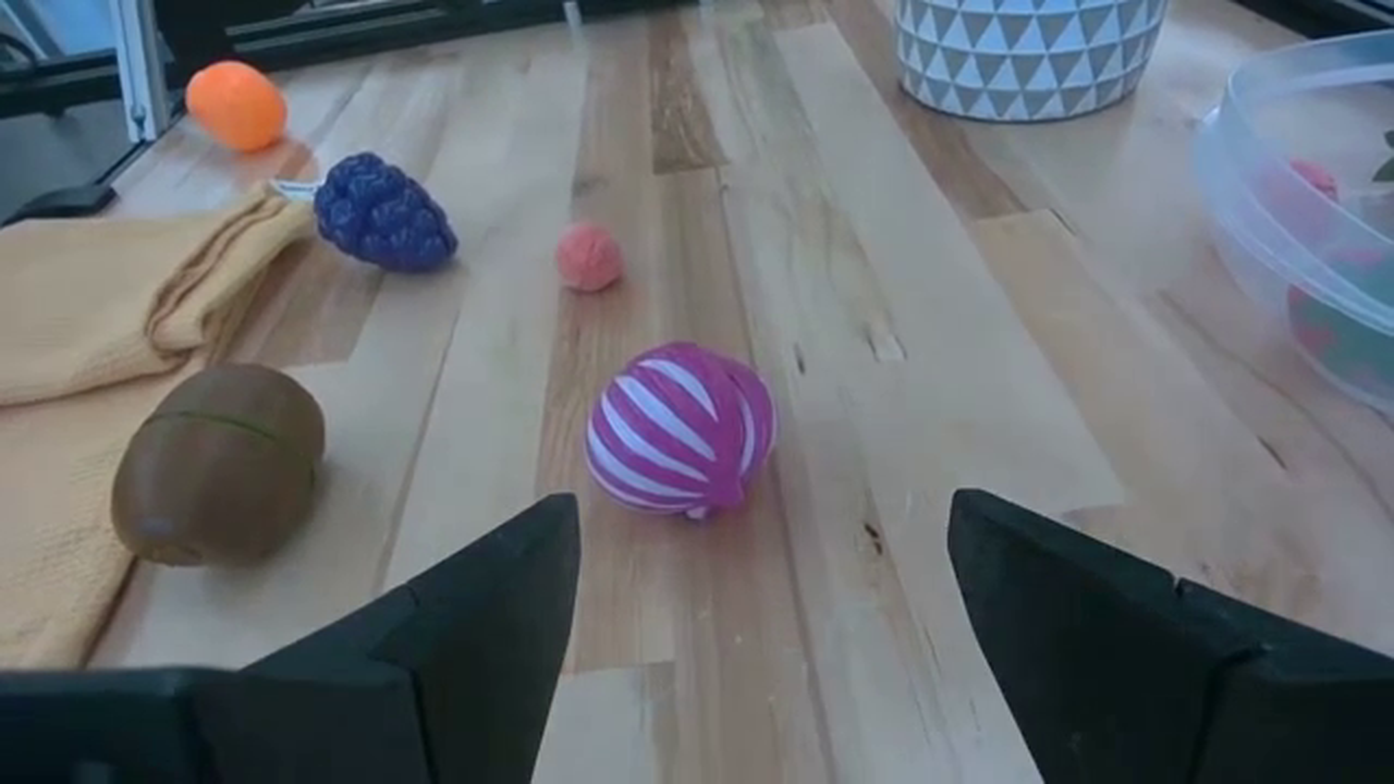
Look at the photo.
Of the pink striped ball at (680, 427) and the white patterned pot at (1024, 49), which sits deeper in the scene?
the white patterned pot
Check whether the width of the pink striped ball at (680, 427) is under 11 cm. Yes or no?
yes
